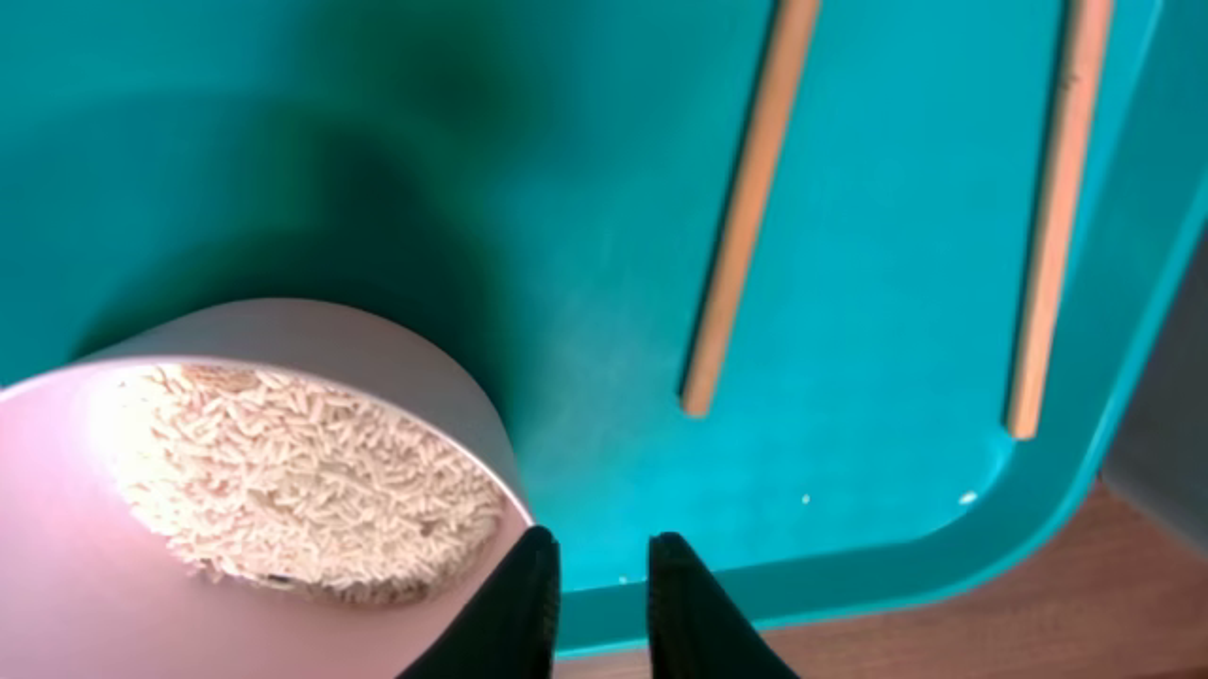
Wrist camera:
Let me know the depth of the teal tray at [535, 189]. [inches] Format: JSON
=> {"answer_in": 5.3}
